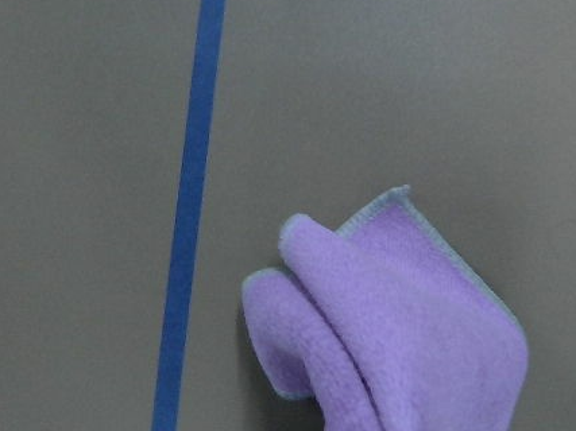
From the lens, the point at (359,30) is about 11 inches away.
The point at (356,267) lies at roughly 9 inches from the camera.
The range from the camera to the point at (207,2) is 11 inches.
